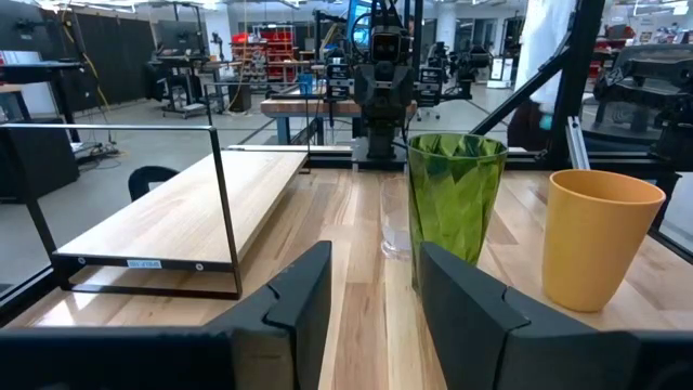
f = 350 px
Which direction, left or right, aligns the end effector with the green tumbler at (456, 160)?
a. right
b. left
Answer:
a
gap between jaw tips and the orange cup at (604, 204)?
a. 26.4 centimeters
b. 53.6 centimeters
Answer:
a
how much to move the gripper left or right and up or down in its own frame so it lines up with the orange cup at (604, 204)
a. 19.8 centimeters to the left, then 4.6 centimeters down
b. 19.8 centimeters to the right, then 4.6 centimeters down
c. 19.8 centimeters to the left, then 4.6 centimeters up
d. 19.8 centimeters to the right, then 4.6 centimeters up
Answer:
b
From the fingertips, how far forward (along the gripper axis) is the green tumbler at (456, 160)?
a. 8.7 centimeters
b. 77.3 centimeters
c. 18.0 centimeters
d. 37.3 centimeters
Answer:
c
